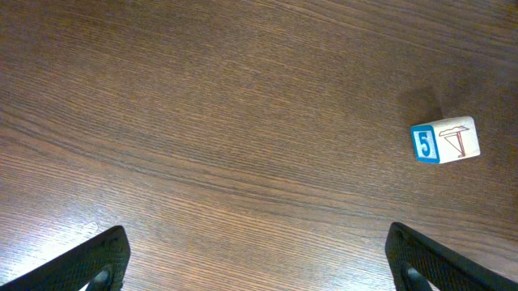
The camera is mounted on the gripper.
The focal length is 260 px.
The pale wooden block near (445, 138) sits 17.4 centimetres from the gripper's fingertips.
